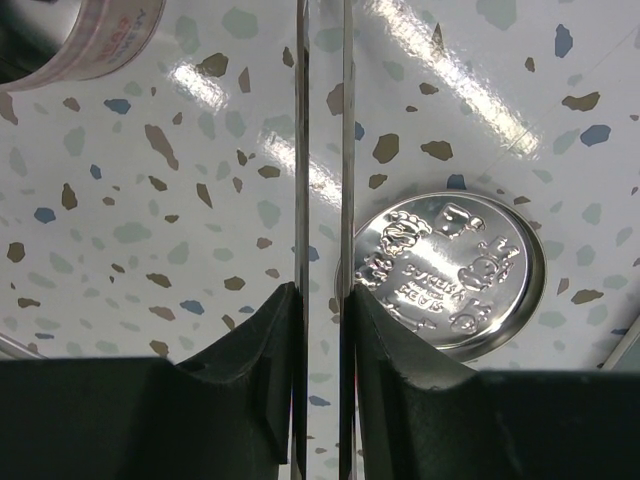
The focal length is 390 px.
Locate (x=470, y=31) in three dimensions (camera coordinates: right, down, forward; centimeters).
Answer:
(7.5, -11.3, 20.5)

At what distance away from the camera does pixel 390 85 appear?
0.723ft

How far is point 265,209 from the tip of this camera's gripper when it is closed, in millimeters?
126

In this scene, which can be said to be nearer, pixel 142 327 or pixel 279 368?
pixel 279 368

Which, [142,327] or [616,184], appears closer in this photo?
[616,184]

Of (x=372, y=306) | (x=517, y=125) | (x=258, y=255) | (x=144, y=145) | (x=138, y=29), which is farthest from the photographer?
(x=258, y=255)

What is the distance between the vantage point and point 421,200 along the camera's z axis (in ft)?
0.812

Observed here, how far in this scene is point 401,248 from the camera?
0.265m

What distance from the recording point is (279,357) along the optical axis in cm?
9.3

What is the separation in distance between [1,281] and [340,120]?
0.292m

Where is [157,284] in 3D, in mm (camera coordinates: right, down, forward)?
(-128, 29, 295)

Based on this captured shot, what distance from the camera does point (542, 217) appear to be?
0.249 metres

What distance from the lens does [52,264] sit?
0.294 metres

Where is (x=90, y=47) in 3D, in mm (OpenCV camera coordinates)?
(-105, -88, 172)

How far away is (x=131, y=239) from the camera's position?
0.279m

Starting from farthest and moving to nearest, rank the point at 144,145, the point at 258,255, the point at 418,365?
the point at 258,255
the point at 144,145
the point at 418,365

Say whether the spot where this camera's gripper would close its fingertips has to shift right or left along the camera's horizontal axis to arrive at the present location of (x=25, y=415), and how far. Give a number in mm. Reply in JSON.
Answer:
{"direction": "left", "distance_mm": 23}

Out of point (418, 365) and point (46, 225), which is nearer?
point (418, 365)

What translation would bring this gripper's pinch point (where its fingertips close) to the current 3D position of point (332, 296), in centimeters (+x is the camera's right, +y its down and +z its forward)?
(0.5, 1.9, 13.9)

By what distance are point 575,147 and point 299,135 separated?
162 mm

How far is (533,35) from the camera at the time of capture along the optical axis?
0.204 m

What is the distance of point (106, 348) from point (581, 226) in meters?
0.372

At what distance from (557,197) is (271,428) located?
0.233 meters

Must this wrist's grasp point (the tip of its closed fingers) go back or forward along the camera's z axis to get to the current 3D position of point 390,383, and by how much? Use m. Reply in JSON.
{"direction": "back", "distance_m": 0.088}

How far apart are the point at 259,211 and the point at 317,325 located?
0.328ft

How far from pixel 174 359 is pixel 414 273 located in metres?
0.212

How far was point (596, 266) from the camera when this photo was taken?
0.262 metres
